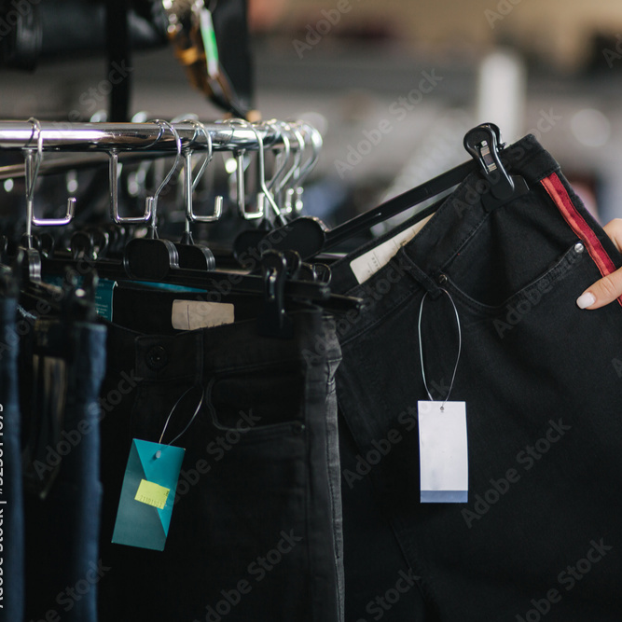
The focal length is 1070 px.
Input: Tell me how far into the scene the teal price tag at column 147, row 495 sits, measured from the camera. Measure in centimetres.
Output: about 89.7 centimetres
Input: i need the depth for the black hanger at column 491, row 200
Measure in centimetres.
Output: about 95.5 centimetres
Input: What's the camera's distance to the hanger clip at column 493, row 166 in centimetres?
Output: about 95.0 centimetres
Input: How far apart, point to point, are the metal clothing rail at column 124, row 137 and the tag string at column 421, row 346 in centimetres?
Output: about 31.5 centimetres
